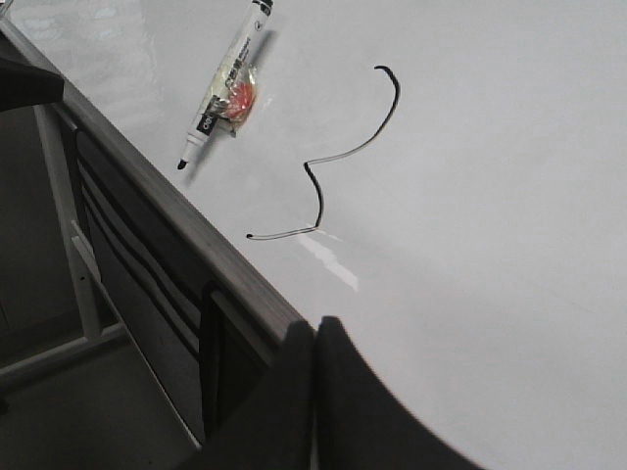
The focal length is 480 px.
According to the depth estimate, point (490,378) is 21.7 centimetres from the camera.
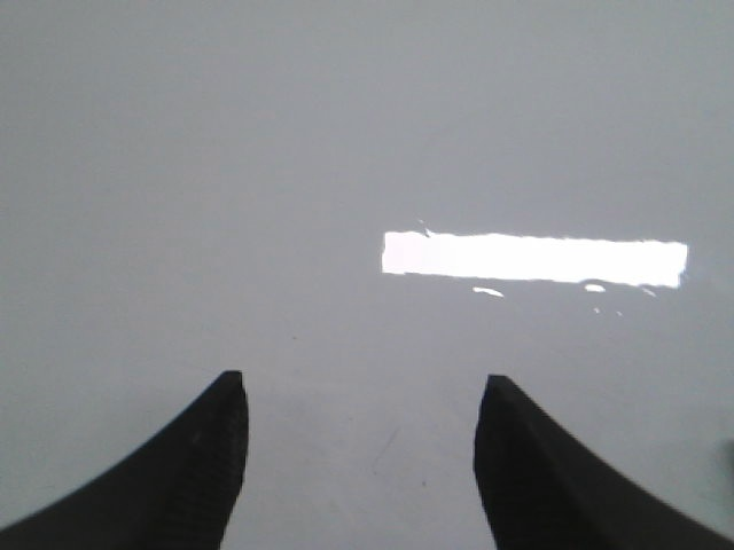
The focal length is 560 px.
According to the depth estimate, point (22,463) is 22.5 centimetres from the camera.
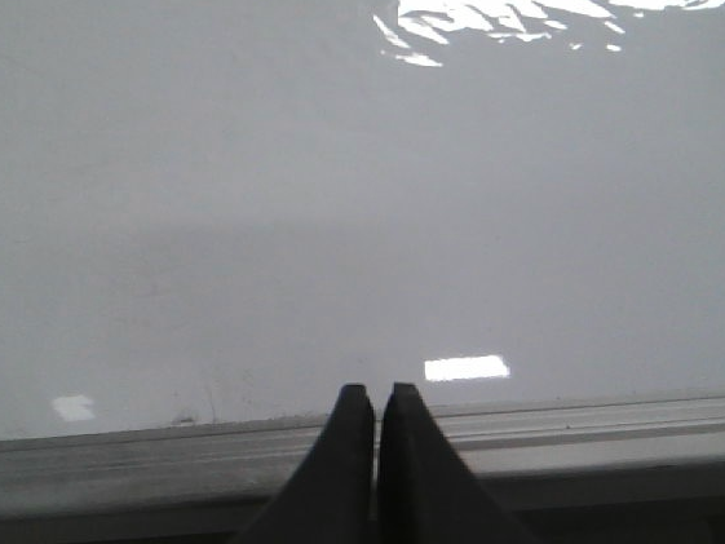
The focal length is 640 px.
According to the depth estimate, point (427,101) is 18.5 centimetres from the camera.
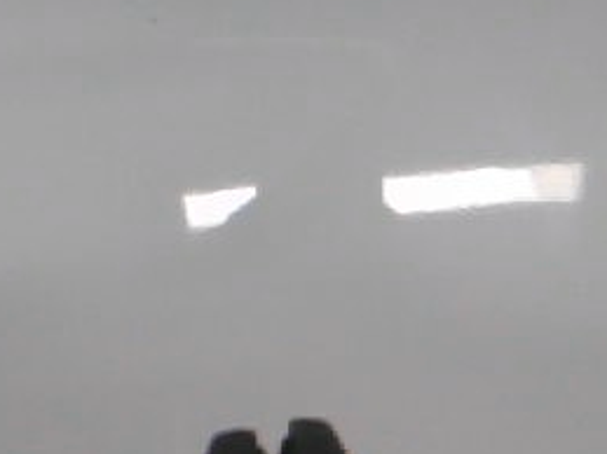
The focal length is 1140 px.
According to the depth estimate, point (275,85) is 22.8 centimetres from the camera.
